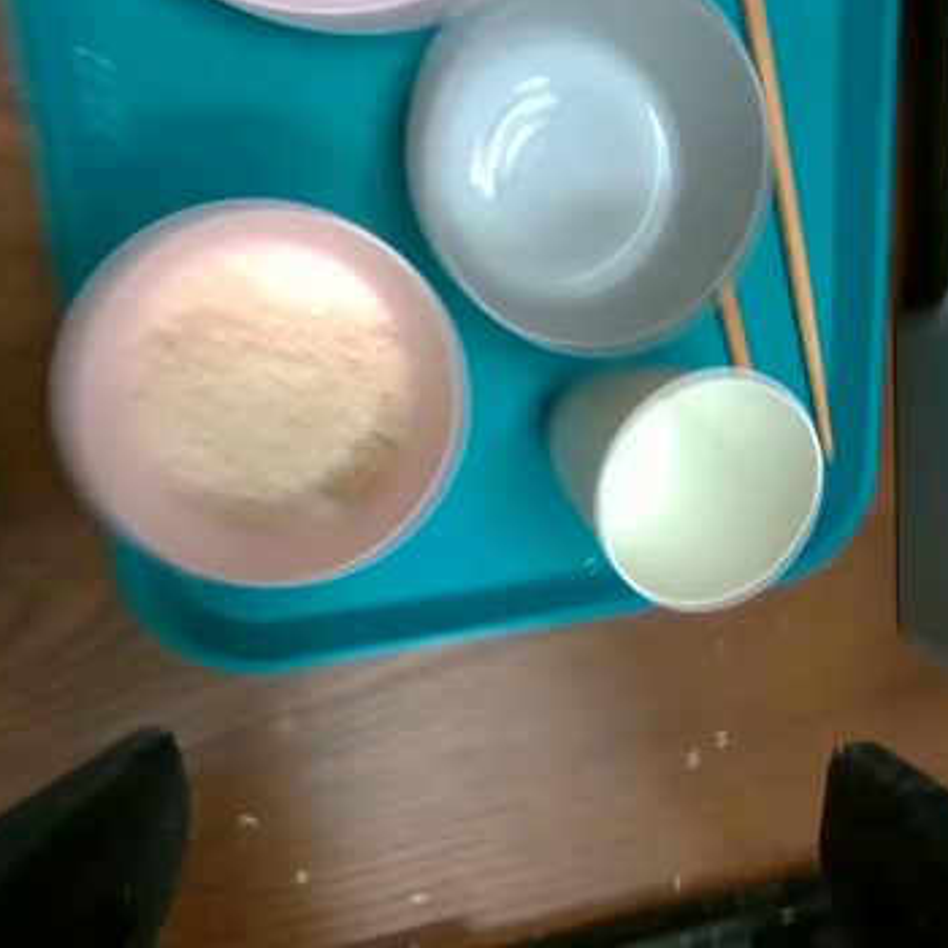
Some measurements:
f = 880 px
### The pinkish bowl at x=226, y=551: how wide?
0.123 meters

